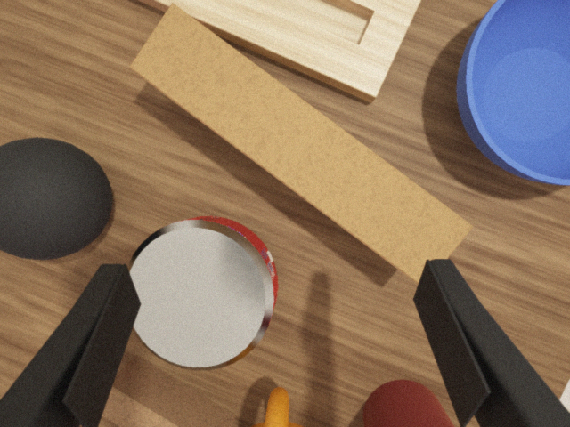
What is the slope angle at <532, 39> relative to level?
34°
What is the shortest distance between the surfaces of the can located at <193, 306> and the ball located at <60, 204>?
23 millimetres
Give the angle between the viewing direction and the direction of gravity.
6°
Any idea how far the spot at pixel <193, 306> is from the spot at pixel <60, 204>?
84 millimetres
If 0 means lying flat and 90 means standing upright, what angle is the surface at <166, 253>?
0°
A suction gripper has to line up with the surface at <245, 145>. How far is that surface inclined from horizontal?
1°
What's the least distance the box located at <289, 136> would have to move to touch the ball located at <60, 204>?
53 millimetres
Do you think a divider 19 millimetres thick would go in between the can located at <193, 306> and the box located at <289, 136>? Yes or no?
Yes
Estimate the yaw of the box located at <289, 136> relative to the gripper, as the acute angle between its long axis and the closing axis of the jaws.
37°
